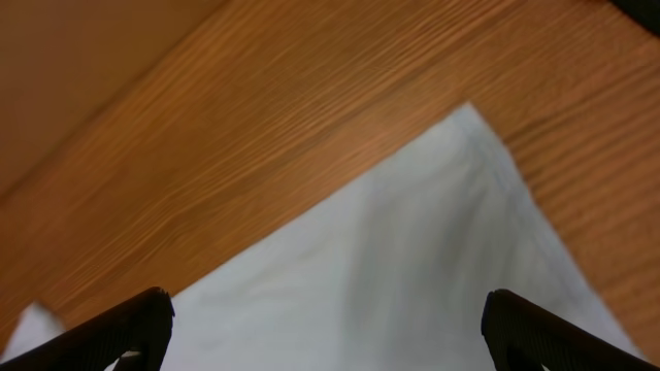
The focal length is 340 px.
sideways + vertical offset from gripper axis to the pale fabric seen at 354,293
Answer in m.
Go 0.022 meters right and 0.130 meters down.
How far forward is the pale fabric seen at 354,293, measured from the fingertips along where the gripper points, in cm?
Estimated 14.7 centimeters.
